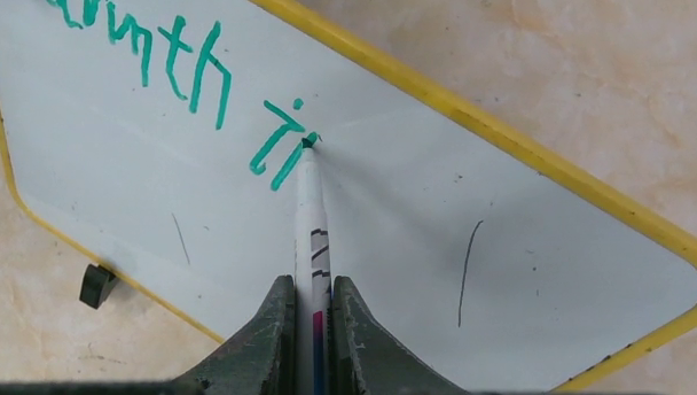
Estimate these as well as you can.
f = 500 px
**Question:** Let me know the depth of the point at (271, 162). In centimeters, please. Digits only.
**Answer:** 19.0

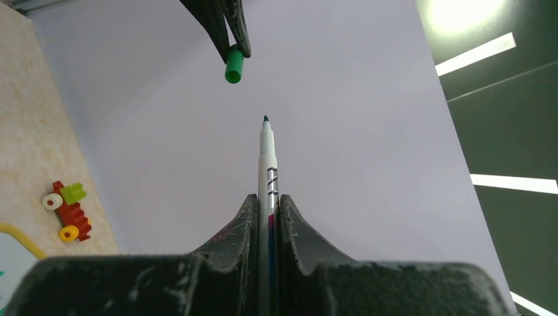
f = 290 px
**Question:** Let me know the depth of the point at (539, 36). In centimeters, please. Digits only.
**Answer:** 94.0

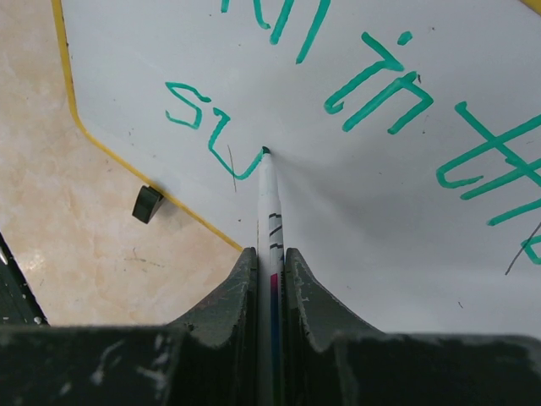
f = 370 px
**Question:** Let me know the depth of the point at (105, 247). In centimeters, please. Digits only.
**Answer:** 29.3

